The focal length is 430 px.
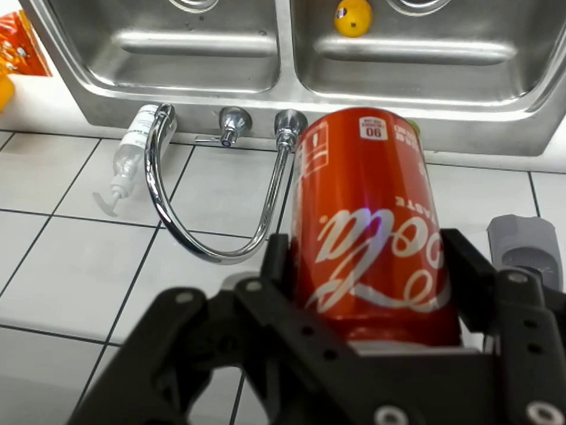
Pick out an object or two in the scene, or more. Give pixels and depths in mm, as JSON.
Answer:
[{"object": "red Coca-Cola can", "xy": [368, 206], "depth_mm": 141}]

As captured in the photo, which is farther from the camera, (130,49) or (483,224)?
(130,49)

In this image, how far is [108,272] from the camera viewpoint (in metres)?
0.676

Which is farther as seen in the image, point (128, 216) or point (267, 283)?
point (128, 216)

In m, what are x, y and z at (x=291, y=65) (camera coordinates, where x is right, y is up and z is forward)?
(0.013, 0.229, 0.668)

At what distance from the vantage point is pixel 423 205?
0.483 ft

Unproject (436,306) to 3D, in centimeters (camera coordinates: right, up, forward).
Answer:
(4.6, -2.8, 12.9)

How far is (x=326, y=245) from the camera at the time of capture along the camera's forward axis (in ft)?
0.458

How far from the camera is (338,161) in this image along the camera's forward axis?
15.5 centimetres

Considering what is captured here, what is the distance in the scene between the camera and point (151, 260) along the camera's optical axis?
684 mm

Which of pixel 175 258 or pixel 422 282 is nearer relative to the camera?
pixel 422 282

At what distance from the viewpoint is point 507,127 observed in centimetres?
67.6

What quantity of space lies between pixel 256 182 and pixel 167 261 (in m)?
0.211

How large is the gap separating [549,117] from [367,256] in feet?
2.159

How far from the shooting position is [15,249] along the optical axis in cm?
71.8

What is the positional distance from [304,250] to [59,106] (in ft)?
2.756

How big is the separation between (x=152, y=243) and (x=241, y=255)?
8.76 inches

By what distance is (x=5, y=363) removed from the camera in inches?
23.53
